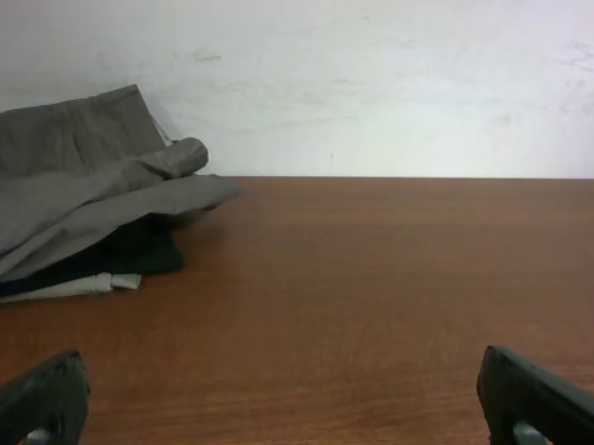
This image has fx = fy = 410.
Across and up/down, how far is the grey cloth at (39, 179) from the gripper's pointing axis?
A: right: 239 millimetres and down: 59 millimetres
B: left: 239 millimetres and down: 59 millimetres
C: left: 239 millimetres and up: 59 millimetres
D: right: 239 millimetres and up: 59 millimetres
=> B
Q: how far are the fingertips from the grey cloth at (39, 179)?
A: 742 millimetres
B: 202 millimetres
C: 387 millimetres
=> C
